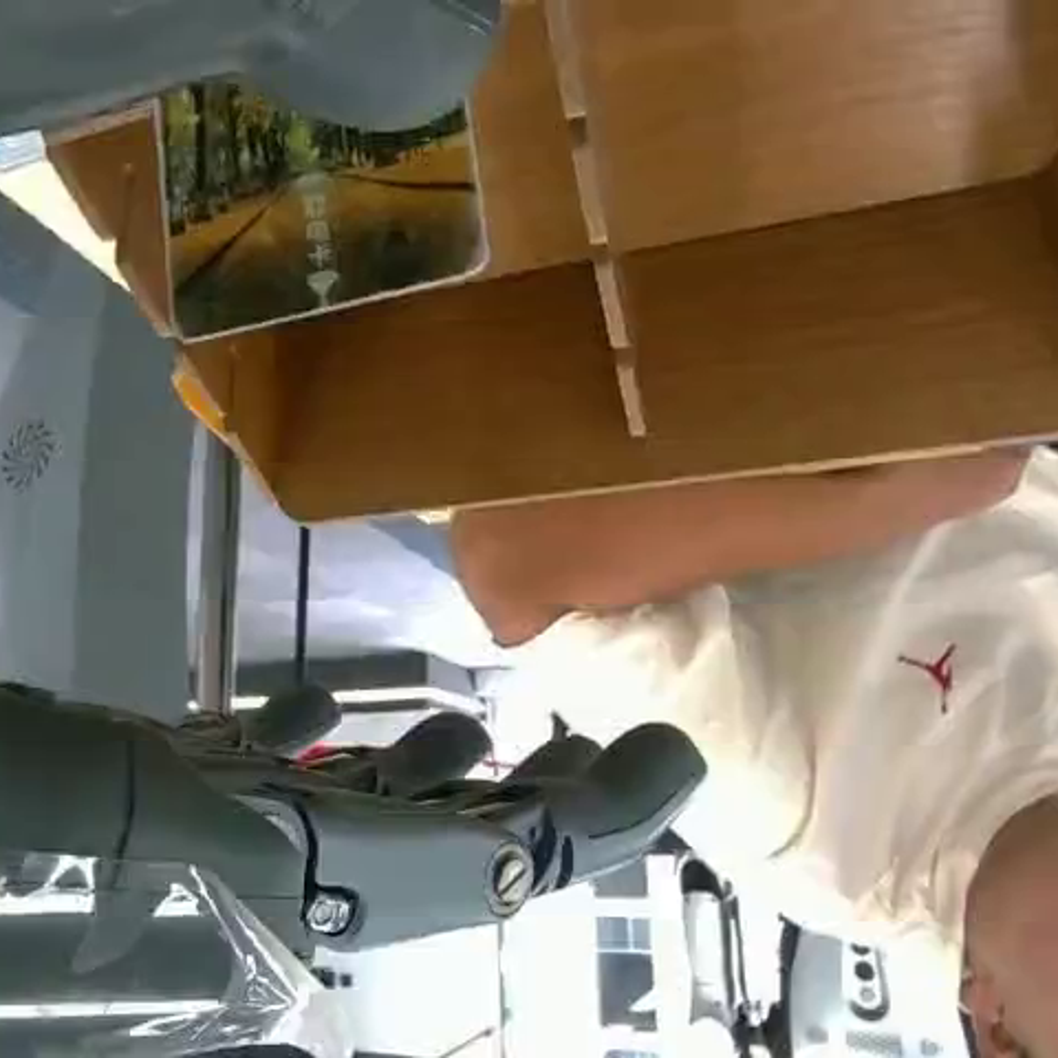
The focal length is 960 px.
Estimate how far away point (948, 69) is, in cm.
20.9
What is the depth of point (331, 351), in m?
0.274
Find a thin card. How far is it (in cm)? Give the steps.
Pixel: (325, 214)
Edges: (167, 215), (476, 180)
Apparent span = √((476 - 167)² + (215 - 180)²) = 311 px
Actual span ≈ 5.2 cm
Distance from the camera = focal length × actual span / apparent span = 960 × 5.2 / 311 = 16.1 cm
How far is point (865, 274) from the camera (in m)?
0.234
